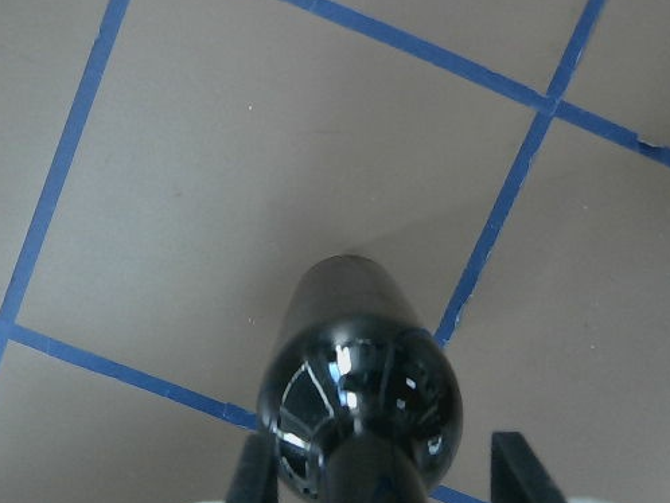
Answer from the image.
- what is distance of the point at (92, 326) to the camera
In cm, please.
- 37.0 centimeters
- what is distance of the point at (417, 500) to the camera
In cm, please.
- 16.0 centimeters
- what is distance of the point at (102, 258) to the camera
In cm, please.
- 36.3 centimeters
- what is distance of the point at (230, 319) to the camera
In cm, please.
- 37.0 centimeters
- what is distance of the point at (499, 483) to the camera
In cm, please.
- 15.0 centimeters
- what is distance of the point at (285, 467) to the camera
In cm, please.
- 21.0 centimeters
- What's the distance to the point at (653, 230) from the camera position? In cm, please.
- 36.3 centimeters
